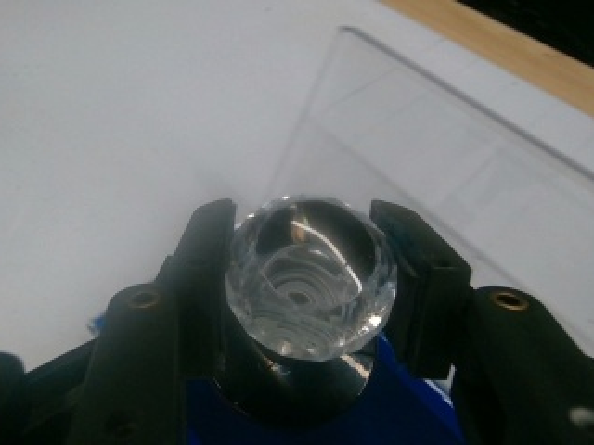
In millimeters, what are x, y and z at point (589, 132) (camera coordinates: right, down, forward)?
(184, -57, 267)

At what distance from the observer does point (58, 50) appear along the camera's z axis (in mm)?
257

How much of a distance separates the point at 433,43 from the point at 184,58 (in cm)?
18.5

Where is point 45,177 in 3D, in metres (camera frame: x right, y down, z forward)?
(-0.129, -0.023, 0.198)

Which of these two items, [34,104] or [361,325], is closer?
[361,325]

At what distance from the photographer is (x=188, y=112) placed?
237 mm

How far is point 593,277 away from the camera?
0.663 feet

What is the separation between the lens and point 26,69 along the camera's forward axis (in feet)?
0.796

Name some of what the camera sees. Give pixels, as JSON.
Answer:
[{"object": "stamp", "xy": [310, 277]}]

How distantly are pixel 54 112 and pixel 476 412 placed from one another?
25.0 cm

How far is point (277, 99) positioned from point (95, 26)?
147 mm

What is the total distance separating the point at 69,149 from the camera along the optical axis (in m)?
0.210

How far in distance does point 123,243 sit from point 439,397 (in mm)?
145

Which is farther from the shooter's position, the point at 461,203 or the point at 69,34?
the point at 69,34

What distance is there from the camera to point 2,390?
0.051 meters

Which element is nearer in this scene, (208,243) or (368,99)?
(208,243)

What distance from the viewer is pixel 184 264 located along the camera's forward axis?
76 mm

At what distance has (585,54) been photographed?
1496 millimetres
